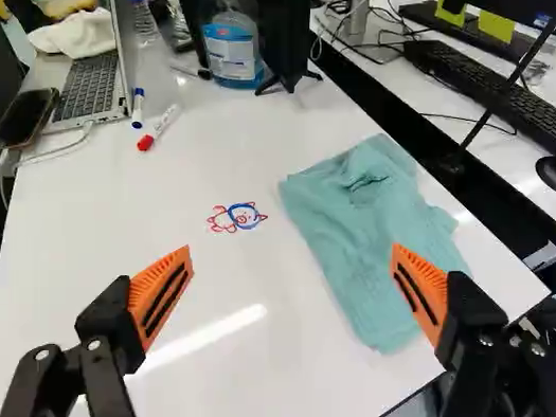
Can you tell me whether the red-and-blue drawing or the spray bottle is closer to the camera? Answer in a sentence.
Answer:
The red-and-blue drawing is nearer.
Could you estimate how far the white table is from the camera? Give it in mm. A rough figure will do. Answer in a sentence.
Answer:
That's 322 mm.
Length of the red-and-blue drawing (longest side)? Give it in mm. A rough figure will do. Tell me briefly.
Answer:
Around 81 mm long.
What is the direct line distance between the green towel and the white table? Give it in mm. A rough figure will do. Answer in a sentence.
Answer:
It comes to 362 mm.
